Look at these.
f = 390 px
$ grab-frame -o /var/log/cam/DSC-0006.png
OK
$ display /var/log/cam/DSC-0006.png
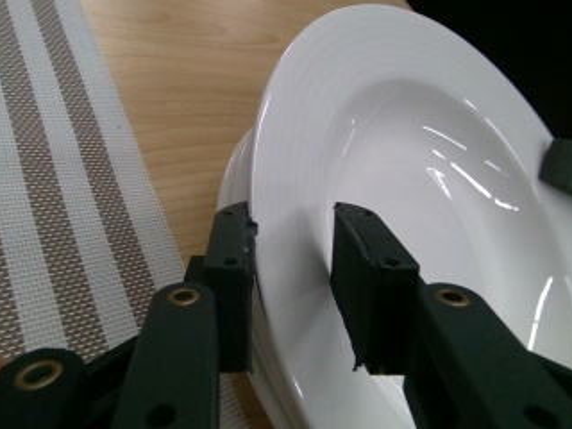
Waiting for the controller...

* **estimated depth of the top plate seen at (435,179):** 0.199 m
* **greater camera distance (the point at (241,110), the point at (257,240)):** the point at (241,110)
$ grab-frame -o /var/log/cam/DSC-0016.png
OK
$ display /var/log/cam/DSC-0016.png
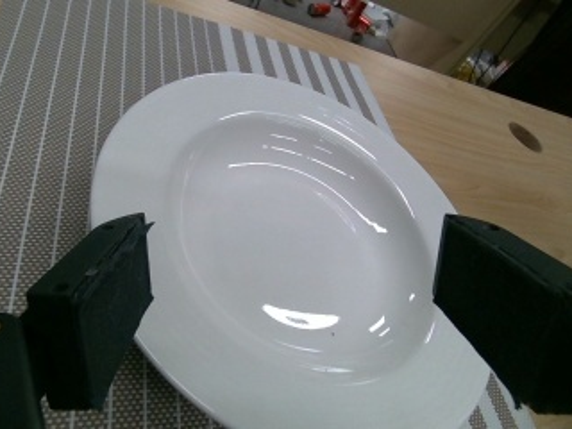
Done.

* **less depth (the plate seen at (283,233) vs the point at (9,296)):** the point at (9,296)
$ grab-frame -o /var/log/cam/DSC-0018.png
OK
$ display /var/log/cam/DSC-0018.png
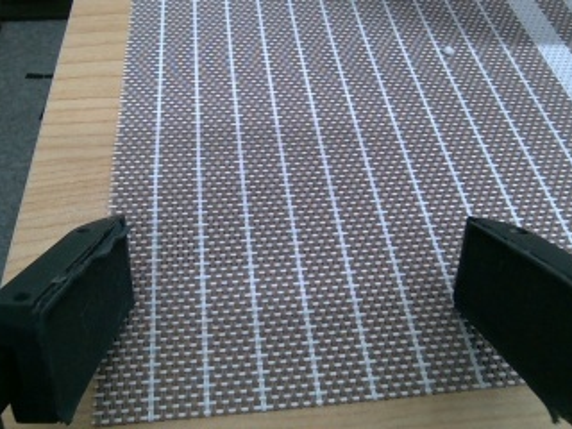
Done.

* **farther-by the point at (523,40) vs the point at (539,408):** 0.061 m
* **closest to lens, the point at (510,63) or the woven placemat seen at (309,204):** the woven placemat seen at (309,204)
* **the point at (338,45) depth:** 0.145 m
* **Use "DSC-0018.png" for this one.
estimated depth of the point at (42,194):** 0.110 m
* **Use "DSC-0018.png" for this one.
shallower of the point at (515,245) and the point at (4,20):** the point at (515,245)
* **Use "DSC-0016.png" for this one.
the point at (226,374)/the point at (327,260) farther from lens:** the point at (327,260)
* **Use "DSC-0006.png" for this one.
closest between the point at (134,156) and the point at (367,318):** the point at (367,318)
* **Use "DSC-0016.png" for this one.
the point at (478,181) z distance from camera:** 0.366 m
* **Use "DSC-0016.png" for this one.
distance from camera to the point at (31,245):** 0.159 m
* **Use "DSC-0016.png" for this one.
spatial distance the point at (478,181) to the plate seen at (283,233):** 0.232 m
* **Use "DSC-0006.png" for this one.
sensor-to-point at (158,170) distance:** 0.175 m
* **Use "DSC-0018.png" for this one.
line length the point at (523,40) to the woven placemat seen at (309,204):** 0.111 m
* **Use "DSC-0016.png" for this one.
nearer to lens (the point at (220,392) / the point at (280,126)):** the point at (220,392)
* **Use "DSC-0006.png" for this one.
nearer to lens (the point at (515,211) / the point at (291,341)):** the point at (291,341)
